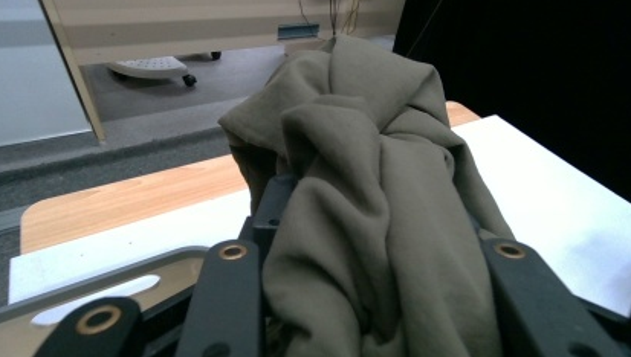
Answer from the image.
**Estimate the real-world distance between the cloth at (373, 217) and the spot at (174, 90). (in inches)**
~73.5 inches

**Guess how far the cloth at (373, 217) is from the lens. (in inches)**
~2.8 inches

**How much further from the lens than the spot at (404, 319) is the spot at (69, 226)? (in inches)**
~12.7 inches

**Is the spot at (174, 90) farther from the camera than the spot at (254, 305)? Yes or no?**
yes

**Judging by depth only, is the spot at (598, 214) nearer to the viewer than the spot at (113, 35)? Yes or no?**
yes

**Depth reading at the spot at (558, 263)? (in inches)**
~16.9 inches

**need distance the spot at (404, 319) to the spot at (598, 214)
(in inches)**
~24.2 inches

